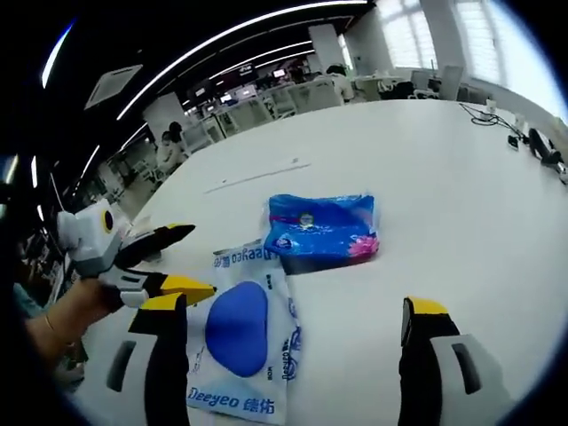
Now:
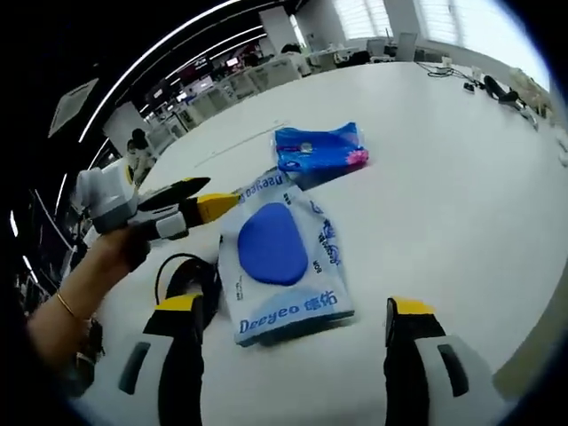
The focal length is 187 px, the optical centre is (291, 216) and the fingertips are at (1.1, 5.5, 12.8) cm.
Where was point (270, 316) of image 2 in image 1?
[214, 397]
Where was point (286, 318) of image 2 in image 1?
[224, 407]
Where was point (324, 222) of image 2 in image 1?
[296, 327]
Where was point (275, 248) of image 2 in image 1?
[238, 337]
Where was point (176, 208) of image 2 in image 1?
[142, 282]
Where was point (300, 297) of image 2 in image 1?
[244, 393]
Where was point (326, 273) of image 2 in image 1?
[275, 384]
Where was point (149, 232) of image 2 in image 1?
[116, 295]
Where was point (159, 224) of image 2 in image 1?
[123, 295]
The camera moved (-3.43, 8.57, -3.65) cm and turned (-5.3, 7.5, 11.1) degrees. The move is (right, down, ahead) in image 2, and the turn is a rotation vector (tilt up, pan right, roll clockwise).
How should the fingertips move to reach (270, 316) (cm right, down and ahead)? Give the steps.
Same point in image 1: (214, 397)
Lens distortion: too large to triangulate
Depth ≈ 14.1 cm
Right of the camera ≈ -1.8 cm
Down from the camera ≈ 8.4 cm
From the fingertips = (right, down, depth) − fingertips = (-1.8, 8.4, 14.1) − (1.1, 5.5, 12.8) = (-2.9, 2.9, 1.3) cm
Between the fingers? no
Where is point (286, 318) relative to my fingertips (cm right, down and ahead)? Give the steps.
Same point in image 1: (224, 407)
Lens distortion: too large to triangulate
Depth ≈ 13.3 cm
Right of the camera ≈ -0.4 cm
Down from the camera ≈ 8.1 cm
From the fingertips = (right, down, depth) − fingertips = (-0.4, 8.1, 13.3) − (1.1, 5.5, 12.8) = (-1.5, 2.6, 0.5) cm
Between the fingers? no
